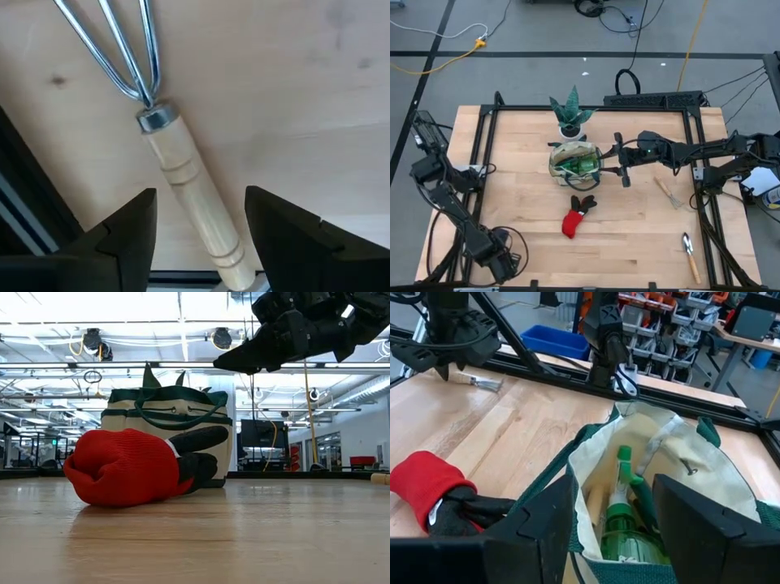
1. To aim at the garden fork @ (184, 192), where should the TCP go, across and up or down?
Left by 6 mm / up by 1 mm
